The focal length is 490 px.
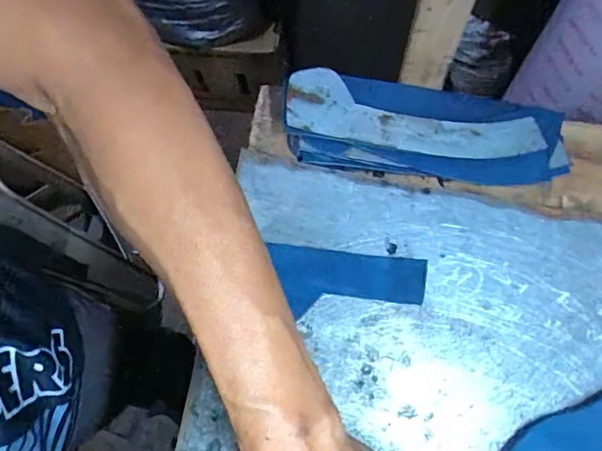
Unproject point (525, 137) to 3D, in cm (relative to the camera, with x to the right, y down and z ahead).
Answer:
(18.3, -7.2, 40.4)

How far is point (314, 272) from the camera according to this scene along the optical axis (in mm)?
389

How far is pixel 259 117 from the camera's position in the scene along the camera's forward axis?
44.1 centimetres

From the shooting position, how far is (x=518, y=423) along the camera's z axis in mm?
356

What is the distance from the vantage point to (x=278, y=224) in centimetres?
40.1

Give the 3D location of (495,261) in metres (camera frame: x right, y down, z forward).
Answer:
(0.155, 0.029, 0.394)

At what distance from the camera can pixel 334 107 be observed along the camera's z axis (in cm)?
40.7

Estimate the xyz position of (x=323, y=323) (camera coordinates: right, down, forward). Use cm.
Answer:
(1.7, 7.5, 37.9)

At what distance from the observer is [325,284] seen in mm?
387

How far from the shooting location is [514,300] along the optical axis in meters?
0.39

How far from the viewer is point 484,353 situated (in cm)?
37.2

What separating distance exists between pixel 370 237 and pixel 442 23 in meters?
0.17

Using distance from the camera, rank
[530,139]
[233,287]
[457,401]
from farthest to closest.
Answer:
[530,139]
[457,401]
[233,287]

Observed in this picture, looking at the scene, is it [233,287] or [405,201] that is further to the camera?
[405,201]

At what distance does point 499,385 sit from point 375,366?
91 mm

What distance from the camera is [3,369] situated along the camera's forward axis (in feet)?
1.37

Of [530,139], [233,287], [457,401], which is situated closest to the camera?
[233,287]

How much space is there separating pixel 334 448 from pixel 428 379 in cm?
13.0

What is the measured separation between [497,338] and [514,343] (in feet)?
0.04

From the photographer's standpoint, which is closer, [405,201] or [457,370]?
[457,370]

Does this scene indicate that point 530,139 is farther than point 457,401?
Yes

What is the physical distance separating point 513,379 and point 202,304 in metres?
0.26

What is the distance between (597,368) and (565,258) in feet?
0.28
